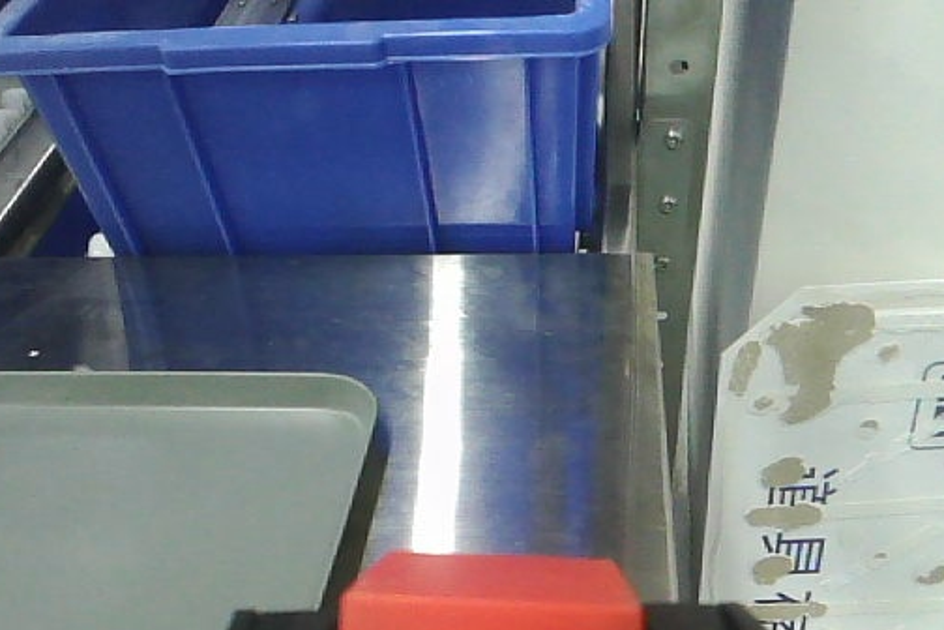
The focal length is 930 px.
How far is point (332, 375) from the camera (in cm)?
46.0
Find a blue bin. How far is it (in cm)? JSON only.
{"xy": [366, 126], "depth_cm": 52.6}
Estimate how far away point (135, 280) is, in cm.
58.4
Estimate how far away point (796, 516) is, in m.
0.95
